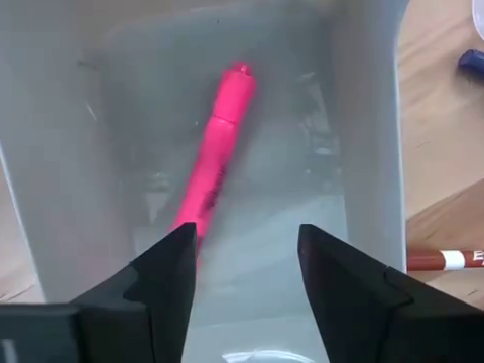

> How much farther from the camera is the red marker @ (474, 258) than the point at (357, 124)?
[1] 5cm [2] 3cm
2
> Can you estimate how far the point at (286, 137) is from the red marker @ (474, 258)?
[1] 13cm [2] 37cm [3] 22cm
1
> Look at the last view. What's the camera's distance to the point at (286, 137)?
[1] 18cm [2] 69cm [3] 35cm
1
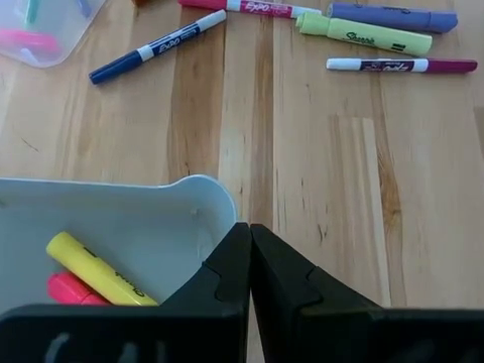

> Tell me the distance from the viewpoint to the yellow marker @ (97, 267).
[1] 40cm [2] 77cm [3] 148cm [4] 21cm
4
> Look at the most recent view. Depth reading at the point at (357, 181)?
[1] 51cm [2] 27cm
2
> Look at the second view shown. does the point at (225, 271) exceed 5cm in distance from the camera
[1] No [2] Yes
2
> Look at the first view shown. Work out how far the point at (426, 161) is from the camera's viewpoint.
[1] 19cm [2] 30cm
1
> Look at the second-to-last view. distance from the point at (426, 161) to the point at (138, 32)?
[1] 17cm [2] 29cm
1
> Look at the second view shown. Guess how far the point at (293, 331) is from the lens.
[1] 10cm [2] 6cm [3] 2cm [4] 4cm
2
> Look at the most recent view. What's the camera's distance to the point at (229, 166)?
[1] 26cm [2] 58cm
1
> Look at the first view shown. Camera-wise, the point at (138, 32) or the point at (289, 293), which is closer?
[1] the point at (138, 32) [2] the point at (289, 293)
1
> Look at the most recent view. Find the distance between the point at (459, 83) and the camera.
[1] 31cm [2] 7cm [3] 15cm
1
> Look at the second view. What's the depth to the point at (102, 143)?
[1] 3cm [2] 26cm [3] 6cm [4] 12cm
2
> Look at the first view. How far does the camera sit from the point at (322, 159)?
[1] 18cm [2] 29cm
1
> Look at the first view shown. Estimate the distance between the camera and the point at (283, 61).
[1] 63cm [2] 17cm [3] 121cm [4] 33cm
2
